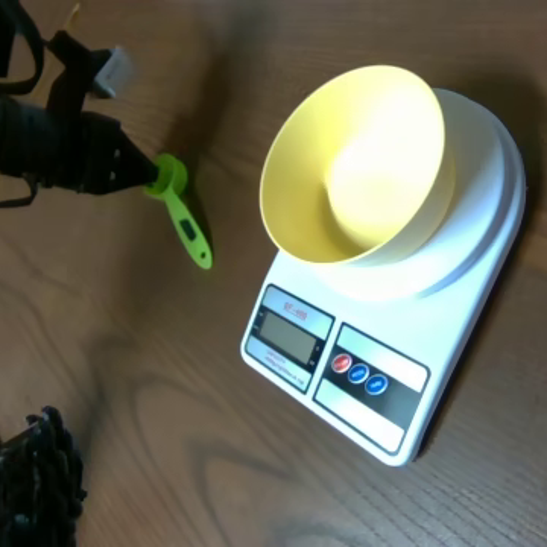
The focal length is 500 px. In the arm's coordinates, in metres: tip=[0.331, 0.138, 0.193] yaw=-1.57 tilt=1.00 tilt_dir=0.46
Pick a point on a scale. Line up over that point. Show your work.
Scale: at (359, 328)
Going straight down, the gripper lands at: (535, 478)
Gap right in the image ≈ -0.084 m
Gap up in the image ≈ 0.088 m
Image right, in the arm's axes = (cos(yaw), sin(yaw)) = (cos(-1.57), sin(-1.57)) = (0.001, -1.000)
Image up, in the arm's axes = (-sin(yaw), cos(yaw)) = (1.000, 0.001)
Move = gap right × image right + gap up × image up = -0.084 × (0.001, -1.000) + 0.088 × (1.000, 0.001) = (0.088, 0.084) m
Target = tip + move = (0.331, 0.138) + (0.088, 0.084) = (0.419, 0.222) m
Length of the move = √(0.088² + 0.084²) = 0.122 m
Lined up before moving (within 0.02 m)? 0.122 ≥ 0.02, so no
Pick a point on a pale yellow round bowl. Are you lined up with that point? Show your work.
Pale yellow round bowl: at (359, 175)
Going straight down, the gripper lands at: (535, 478)
Gap right in the image ≈ -0.064 m
Gap up in the image ≈ 0.179 m
Image right, in the arm's axes = (cos(yaw), sin(yaw)) = (cos(-1.57), sin(-1.57)) = (0.001, -1.000)
Image up, in the arm's axes = (-sin(yaw), cos(yaw)) = (1.000, 0.001)
Move = gap right × image right + gap up × image up = -0.064 × (0.001, -1.000) + 0.179 × (1.000, 0.001) = (0.179, 0.064) m
Target = tip + move = (0.331, 0.138) + (0.179, 0.064) = (0.510, 0.202) m
Length of the move = √(0.179² + 0.064²) = 0.190 m
Lined up (within 0.02 m)? 0.190 ≥ 0.02, so no
